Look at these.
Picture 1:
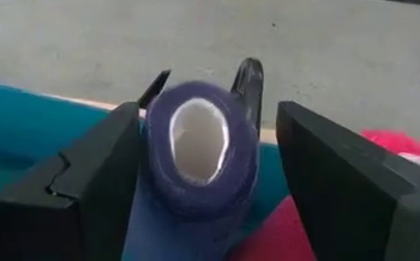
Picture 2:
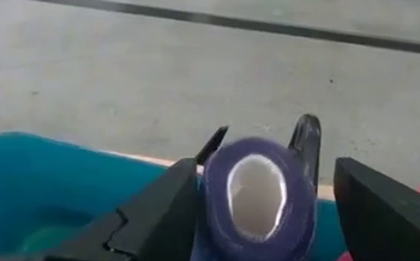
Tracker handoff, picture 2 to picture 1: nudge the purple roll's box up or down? up
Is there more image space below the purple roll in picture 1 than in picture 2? yes
